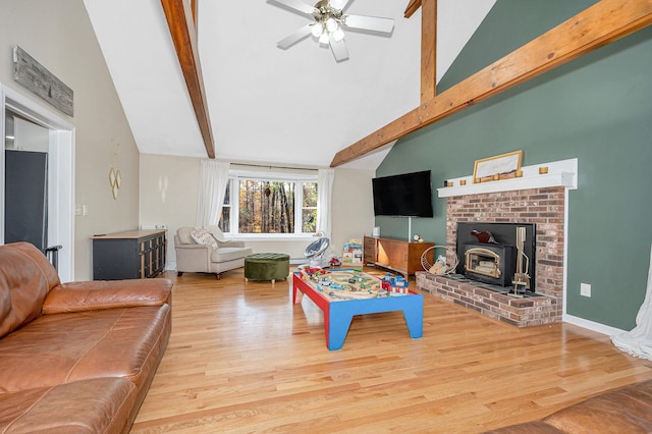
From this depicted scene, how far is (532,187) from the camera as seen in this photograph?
10.7 feet

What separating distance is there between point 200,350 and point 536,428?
2.17 meters

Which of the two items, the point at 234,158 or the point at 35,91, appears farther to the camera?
the point at 234,158

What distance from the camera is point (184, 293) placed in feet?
12.9

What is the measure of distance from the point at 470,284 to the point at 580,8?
300 cm

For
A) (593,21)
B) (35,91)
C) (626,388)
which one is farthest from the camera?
(35,91)

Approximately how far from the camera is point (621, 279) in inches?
106

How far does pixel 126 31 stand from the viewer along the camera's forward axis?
3549mm

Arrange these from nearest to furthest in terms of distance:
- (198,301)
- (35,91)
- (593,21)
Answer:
(593,21) → (35,91) → (198,301)

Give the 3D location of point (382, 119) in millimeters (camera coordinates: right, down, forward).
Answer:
(1005, -1729, 5465)

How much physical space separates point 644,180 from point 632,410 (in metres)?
2.49

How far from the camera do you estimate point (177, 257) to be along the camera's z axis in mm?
4836

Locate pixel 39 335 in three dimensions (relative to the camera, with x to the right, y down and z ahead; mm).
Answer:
(-1399, 579, 1500)

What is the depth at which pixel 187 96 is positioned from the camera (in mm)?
4484

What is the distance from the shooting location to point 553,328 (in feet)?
9.55

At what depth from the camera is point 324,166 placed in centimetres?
655

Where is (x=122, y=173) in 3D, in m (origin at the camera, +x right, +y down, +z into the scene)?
(-3.06, -0.65, 4.62)

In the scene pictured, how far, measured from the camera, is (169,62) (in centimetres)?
394

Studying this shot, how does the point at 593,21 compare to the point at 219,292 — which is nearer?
the point at 593,21

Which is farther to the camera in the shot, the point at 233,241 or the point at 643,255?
the point at 233,241

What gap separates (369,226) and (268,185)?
94.8 inches

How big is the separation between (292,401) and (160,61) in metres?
4.21

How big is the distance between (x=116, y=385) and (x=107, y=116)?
4116 mm
